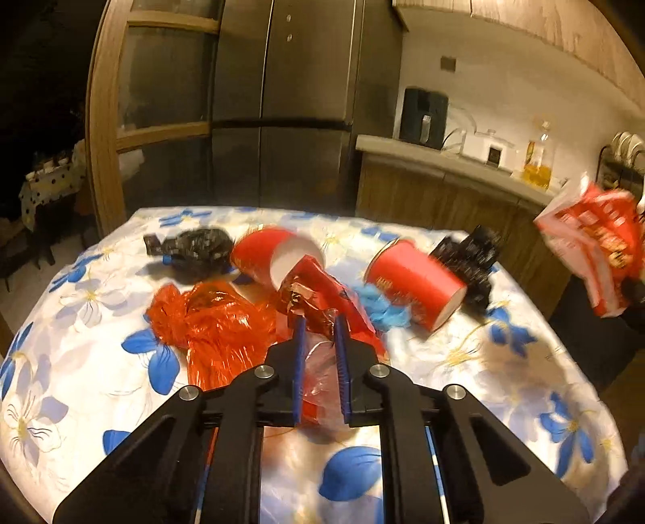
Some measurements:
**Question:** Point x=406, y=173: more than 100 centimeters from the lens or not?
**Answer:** No.

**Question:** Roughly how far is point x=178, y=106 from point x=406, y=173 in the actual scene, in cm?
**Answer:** 110.8 centimeters.

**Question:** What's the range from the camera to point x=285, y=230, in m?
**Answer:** 0.227 meters.

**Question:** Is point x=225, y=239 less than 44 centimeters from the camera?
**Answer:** Yes.

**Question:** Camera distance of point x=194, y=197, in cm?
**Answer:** 121.1 centimeters.

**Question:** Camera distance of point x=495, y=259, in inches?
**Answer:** 9.9 inches.

